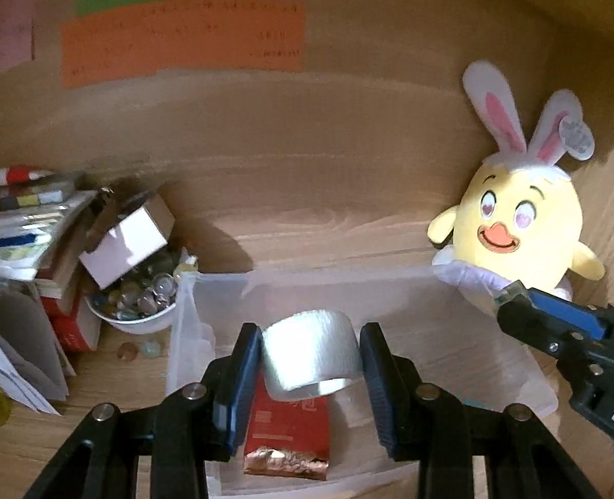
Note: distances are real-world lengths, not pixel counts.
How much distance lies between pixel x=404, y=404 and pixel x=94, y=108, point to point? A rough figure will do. approx. 29 centimeters
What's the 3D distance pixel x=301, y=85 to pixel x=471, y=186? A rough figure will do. approx. 22 centimeters
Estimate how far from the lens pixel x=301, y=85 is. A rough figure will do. approx. 24 centimeters
